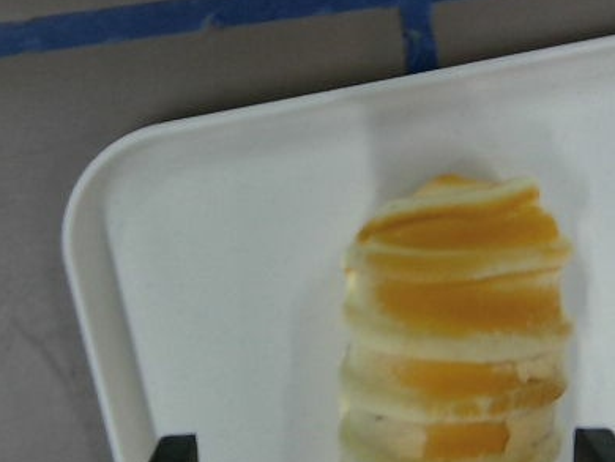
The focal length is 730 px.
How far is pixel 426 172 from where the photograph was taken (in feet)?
0.740

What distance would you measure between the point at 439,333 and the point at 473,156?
0.199 ft

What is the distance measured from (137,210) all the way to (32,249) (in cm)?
3.7

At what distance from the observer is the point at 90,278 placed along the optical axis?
0.224 metres

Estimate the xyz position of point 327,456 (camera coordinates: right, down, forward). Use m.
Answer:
(0.007, 0.074, 0.245)

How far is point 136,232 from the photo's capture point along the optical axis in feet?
0.742

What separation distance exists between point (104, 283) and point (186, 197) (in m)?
0.036

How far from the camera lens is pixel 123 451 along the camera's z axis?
0.235 m

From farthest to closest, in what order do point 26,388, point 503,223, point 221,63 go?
point 26,388, point 221,63, point 503,223

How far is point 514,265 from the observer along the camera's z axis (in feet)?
0.645

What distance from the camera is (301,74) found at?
22.1cm

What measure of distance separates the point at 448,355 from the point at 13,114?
145mm

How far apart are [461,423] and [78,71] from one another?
14.9cm

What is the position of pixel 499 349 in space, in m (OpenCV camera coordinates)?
(0.051, 0.032, 0.197)

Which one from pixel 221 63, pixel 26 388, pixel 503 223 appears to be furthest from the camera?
pixel 26 388

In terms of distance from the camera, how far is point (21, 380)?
9.47 inches

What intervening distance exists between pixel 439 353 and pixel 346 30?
3.89 inches

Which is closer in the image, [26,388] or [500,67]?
[500,67]

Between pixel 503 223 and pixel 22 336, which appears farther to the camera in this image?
pixel 22 336

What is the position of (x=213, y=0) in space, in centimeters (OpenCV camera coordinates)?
(-2.8, -6.8, 21.5)

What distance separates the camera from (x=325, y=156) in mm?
223

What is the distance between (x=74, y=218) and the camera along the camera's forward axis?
21.8 cm

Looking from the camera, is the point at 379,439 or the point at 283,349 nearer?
the point at 379,439
